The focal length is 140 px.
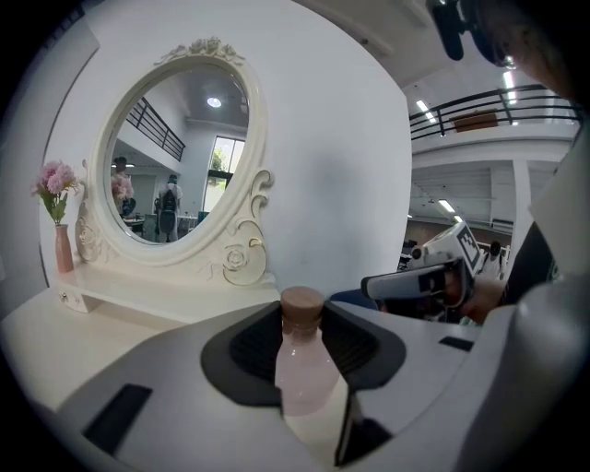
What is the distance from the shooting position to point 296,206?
415mm

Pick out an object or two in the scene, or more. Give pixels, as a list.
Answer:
- pale pink bottle (302, 374)

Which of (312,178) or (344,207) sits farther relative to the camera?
(344,207)

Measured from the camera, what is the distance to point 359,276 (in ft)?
1.839

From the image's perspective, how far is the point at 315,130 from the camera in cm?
39.0

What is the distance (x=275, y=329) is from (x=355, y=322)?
0.196ft

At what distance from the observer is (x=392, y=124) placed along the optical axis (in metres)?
0.509

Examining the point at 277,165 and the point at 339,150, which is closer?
the point at 277,165

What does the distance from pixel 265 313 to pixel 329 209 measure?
418 mm

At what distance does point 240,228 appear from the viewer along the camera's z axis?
333 mm

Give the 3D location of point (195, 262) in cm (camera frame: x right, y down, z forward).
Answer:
(-25.6, 6.8, 30.7)

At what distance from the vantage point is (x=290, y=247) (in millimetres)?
429

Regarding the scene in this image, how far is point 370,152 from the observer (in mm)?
483

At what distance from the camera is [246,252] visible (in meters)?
0.346

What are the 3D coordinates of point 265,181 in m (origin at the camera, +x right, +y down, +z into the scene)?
(-0.077, -0.138, 0.334)

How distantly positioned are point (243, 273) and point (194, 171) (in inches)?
12.23

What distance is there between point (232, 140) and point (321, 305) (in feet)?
1.384

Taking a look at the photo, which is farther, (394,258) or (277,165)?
(394,258)
